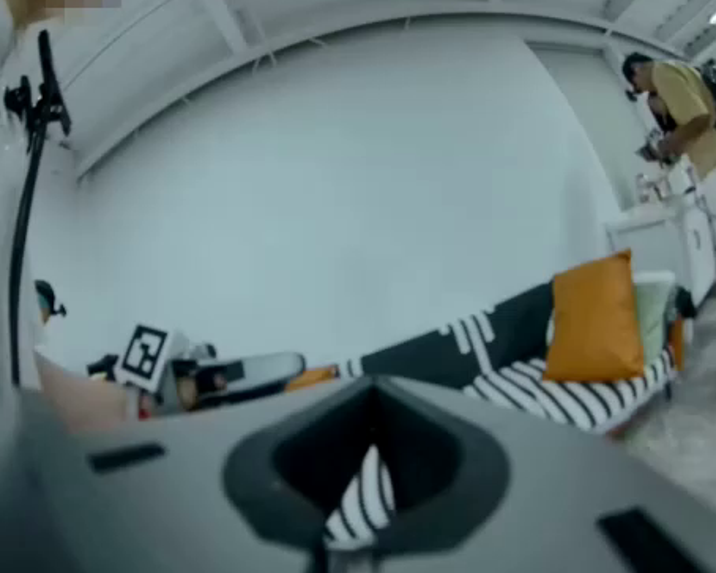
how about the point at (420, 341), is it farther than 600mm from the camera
Yep.

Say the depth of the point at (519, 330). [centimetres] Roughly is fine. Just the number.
104

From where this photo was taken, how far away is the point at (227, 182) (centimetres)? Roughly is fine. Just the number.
130

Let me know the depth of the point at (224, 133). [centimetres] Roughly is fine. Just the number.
130

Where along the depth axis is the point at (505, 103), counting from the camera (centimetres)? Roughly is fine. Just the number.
113

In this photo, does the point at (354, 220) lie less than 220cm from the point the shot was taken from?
Yep.

